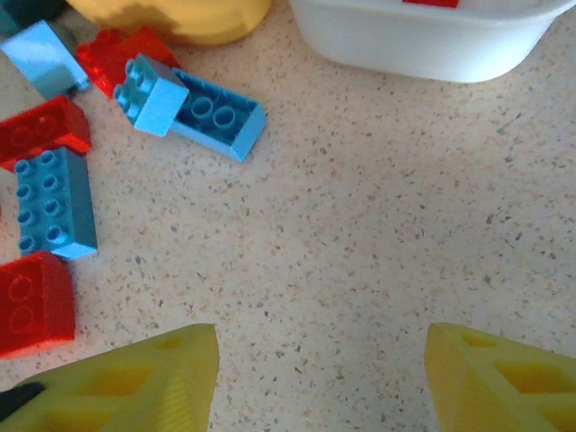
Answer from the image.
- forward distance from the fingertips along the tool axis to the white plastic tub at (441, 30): 126 mm
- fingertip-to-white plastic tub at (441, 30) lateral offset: 57 mm right
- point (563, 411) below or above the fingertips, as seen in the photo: below
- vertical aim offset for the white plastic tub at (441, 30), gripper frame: 65 mm up
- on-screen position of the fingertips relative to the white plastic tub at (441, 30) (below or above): below
